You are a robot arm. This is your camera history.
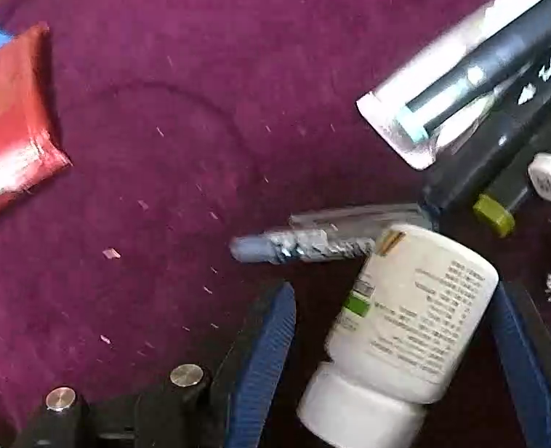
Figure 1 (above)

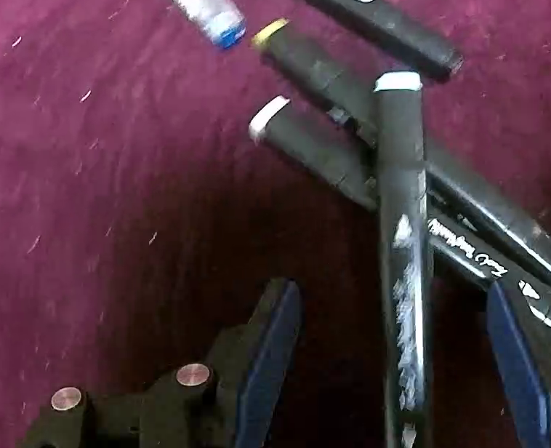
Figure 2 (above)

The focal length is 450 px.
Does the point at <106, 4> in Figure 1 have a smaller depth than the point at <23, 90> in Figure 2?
Nope
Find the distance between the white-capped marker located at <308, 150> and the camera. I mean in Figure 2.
15.1 cm
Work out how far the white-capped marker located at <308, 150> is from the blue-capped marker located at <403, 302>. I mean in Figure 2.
6.3 cm
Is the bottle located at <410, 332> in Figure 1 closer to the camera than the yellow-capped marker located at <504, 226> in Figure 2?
Yep
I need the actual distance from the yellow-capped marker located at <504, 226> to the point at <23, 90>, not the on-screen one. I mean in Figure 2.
21.3 cm
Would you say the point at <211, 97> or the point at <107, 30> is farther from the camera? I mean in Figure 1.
The point at <107, 30>
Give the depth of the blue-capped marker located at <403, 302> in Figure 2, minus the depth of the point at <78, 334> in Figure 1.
-7.1 cm
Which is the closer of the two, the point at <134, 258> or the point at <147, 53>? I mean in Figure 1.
The point at <134, 258>
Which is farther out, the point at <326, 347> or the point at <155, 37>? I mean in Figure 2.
The point at <155, 37>
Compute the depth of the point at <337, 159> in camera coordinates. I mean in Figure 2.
14.8 cm
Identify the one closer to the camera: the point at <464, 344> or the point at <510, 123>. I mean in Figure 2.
The point at <464, 344>
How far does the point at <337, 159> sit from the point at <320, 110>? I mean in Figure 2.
2.5 cm
